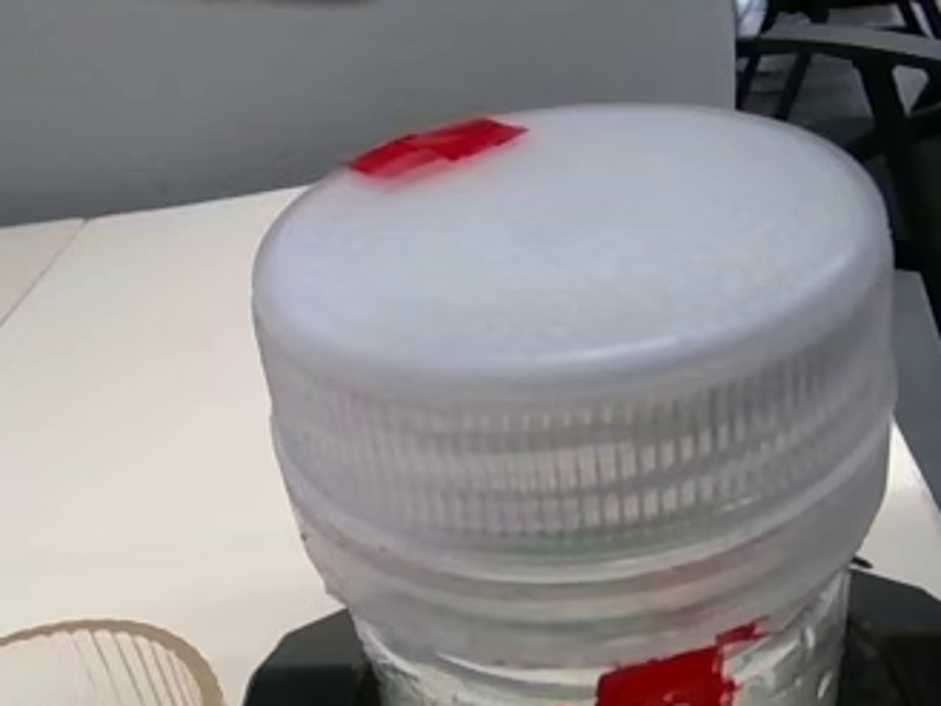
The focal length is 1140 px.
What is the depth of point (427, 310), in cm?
5.9
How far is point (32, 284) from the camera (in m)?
0.606
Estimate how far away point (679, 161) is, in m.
0.070
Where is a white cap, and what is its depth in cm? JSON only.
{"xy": [579, 358], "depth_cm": 5.4}
